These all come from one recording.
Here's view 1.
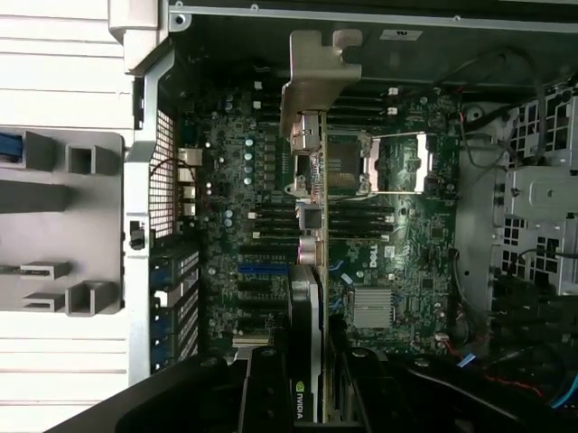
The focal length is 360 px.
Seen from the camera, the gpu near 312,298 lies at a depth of 0.141 metres.
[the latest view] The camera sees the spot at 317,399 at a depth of 0.134 metres.
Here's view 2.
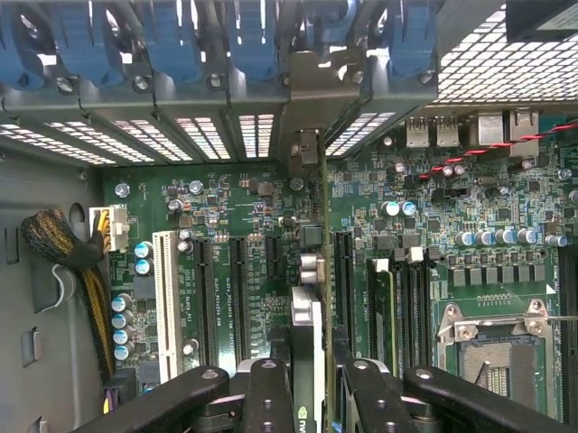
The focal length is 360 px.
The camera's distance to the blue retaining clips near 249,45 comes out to 0.089 metres.
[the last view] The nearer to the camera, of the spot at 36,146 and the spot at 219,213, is the spot at 36,146.
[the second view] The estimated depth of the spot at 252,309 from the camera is 0.211 metres.
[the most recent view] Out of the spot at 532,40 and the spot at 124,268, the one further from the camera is the spot at 124,268.
